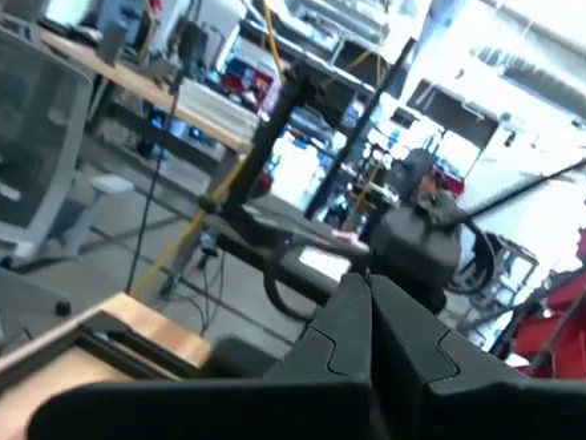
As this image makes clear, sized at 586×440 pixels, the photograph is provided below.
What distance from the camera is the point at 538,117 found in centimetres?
397.1

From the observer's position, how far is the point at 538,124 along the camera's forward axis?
156.47 inches

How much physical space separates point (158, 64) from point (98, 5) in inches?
50.94

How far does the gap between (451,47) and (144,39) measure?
2774 millimetres

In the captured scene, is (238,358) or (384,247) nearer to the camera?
(238,358)

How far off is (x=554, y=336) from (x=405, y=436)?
94.92 inches

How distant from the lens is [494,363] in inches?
2.40

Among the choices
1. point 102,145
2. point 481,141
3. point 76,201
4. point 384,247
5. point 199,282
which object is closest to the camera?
point 384,247

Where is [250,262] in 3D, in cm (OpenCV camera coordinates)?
(-9.8, 10.1, 103.5)

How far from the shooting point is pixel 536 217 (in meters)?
3.660

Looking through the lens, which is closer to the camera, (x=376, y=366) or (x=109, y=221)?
(x=376, y=366)

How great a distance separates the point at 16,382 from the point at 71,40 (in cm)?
285.2

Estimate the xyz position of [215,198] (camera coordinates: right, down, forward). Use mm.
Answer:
(-197, -55, 1142)

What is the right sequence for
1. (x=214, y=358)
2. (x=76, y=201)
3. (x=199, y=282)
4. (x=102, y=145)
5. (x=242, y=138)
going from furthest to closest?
(x=102, y=145), (x=199, y=282), (x=242, y=138), (x=76, y=201), (x=214, y=358)

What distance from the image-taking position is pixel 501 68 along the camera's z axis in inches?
150.38

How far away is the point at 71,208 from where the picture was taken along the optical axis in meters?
1.776

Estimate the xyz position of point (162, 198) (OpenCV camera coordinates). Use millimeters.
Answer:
(-1051, -173, 3613)

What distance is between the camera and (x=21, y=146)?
61.03 inches

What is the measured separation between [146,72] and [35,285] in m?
1.442

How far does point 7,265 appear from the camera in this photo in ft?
7.038

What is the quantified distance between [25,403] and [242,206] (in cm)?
60.3

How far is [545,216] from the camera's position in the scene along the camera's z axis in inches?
142.82
